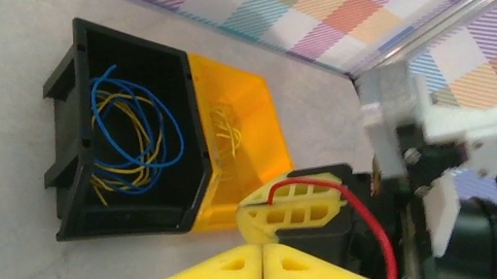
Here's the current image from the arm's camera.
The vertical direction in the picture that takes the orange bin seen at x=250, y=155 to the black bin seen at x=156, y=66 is up.
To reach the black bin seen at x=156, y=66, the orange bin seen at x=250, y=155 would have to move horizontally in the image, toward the left.
